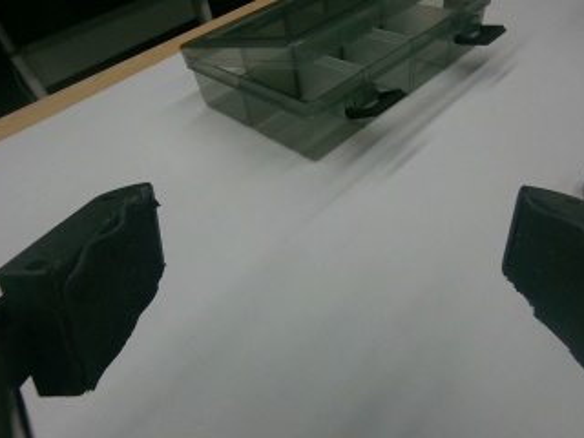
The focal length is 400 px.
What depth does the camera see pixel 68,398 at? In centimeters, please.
Approx. 16.3 centimeters.
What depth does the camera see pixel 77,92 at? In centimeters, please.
Approx. 42.3 centimeters.
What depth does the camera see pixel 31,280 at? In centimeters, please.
Approx. 6.3 centimeters.
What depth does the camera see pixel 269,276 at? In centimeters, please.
Approx. 19.0 centimeters.
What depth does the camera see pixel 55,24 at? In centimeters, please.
Approx. 141.6 centimeters.
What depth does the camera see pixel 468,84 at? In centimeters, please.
Approx. 28.1 centimeters.
